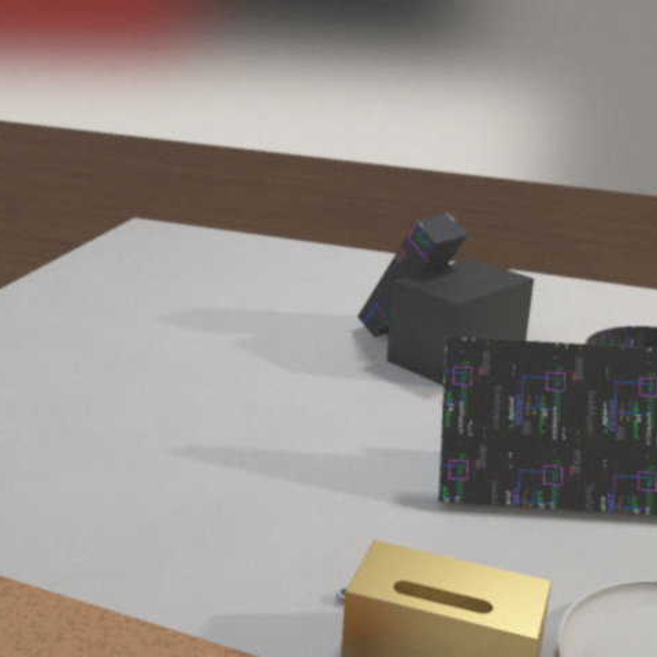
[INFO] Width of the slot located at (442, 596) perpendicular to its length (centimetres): 1.1
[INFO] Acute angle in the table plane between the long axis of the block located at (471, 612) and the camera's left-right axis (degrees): 19
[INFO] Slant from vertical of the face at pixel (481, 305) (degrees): 1
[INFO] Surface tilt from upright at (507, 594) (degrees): 90
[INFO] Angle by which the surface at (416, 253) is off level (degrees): 90
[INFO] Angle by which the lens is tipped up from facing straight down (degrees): 68
